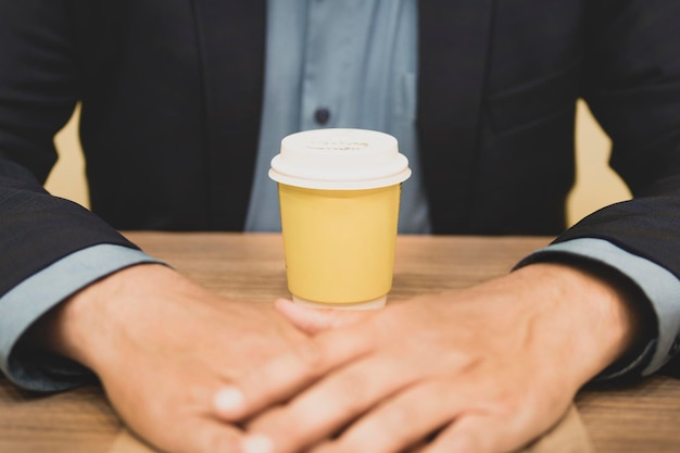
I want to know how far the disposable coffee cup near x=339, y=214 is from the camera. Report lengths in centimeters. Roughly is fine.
I'd estimate 64 centimeters.
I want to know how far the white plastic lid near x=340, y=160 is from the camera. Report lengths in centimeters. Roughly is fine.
I'd estimate 63 centimeters.
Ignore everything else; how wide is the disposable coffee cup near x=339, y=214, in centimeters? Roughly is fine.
Approximately 7 centimeters.
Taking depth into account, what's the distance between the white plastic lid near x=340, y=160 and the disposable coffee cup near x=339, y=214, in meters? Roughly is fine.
Just about 0.03 meters.
